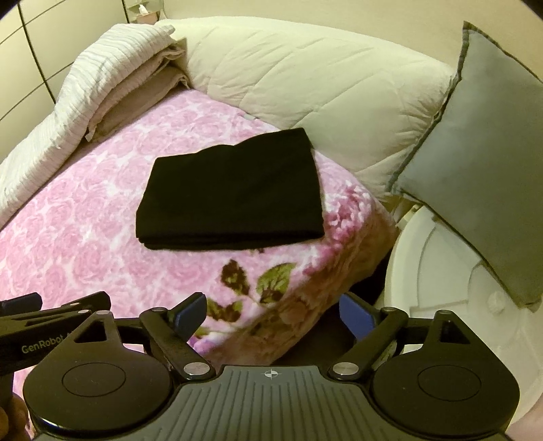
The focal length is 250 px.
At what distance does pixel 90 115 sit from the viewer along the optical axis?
0.665 meters

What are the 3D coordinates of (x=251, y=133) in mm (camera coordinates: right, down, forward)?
(-33, -273, 629)

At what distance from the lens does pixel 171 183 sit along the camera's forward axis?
493mm

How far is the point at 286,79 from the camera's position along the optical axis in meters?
0.506

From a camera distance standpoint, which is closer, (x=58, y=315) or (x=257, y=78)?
(x=58, y=315)

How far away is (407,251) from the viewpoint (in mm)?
382

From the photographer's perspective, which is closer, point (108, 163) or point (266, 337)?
point (266, 337)

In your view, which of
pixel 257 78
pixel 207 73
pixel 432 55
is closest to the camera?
pixel 432 55

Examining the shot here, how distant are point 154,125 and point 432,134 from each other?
2.659 feet

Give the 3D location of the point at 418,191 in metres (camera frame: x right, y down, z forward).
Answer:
(0.300, -0.087, 0.423)

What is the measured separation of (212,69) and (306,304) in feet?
2.488

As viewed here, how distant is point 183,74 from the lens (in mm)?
821

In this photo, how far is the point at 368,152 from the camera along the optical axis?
46.5 centimetres

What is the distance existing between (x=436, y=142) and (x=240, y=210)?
389 mm

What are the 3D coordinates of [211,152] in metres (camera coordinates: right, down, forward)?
(-0.116, -0.185, 0.526)

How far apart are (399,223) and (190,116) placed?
2.247 feet

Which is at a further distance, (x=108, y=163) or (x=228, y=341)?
(x=108, y=163)

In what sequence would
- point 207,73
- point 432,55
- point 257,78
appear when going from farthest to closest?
point 207,73 > point 257,78 > point 432,55

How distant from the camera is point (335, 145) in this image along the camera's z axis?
1.668 ft

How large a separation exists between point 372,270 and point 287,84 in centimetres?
56.8

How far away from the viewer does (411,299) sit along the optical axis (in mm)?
340

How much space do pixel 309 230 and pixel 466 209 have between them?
0.990 feet

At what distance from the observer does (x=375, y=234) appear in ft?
1.762
